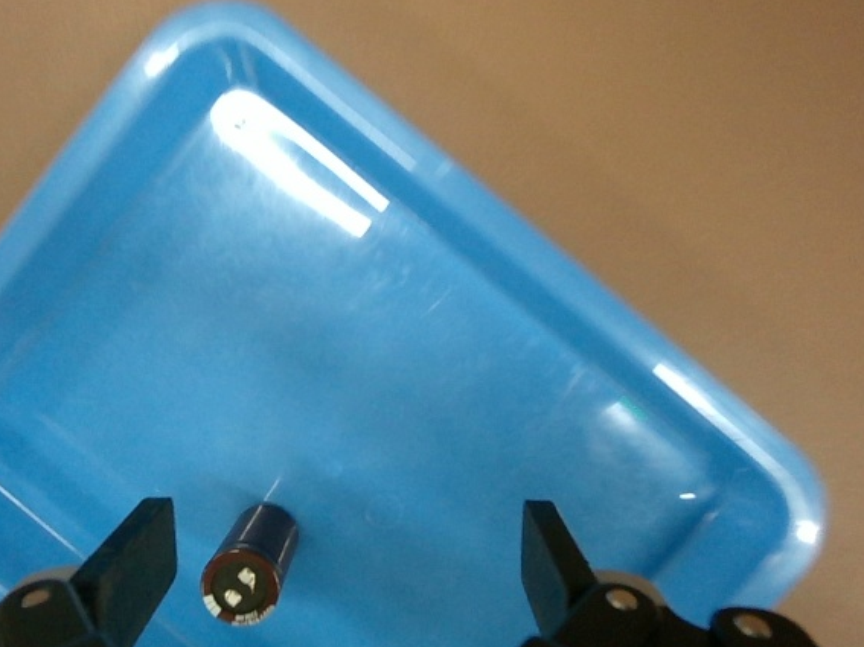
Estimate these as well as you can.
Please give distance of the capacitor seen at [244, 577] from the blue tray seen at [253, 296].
115 millimetres
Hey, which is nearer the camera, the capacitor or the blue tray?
the capacitor
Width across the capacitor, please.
28 millimetres
